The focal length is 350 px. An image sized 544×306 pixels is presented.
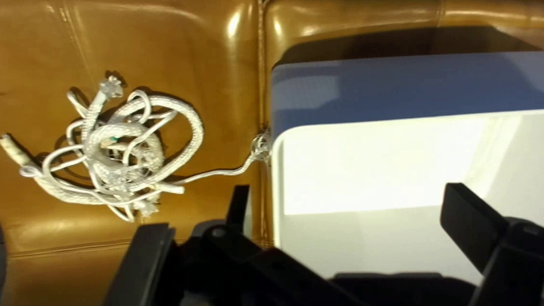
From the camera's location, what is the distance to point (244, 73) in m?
0.445

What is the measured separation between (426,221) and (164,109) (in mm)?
454

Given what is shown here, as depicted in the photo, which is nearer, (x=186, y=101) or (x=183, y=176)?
(x=186, y=101)

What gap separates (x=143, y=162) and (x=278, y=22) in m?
0.268

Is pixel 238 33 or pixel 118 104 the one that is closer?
pixel 238 33

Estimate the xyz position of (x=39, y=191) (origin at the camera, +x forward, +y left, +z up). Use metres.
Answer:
(0.547, 0.352, -0.059)

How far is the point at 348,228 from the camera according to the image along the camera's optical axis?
1.898ft

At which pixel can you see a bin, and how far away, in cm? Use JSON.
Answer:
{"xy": [410, 87], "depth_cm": 33.8}

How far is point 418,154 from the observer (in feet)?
1.700

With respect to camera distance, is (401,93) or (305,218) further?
(305,218)

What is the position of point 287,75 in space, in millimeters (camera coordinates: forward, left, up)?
(388, -17, 85)

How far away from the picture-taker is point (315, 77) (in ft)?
1.227

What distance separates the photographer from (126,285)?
3.54 inches

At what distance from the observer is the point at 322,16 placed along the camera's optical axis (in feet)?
1.340

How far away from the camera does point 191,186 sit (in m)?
0.548

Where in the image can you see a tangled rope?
[120,174]

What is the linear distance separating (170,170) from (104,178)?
0.301 feet

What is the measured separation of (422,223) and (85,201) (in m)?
0.539

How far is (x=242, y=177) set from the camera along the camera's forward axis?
0.536 meters
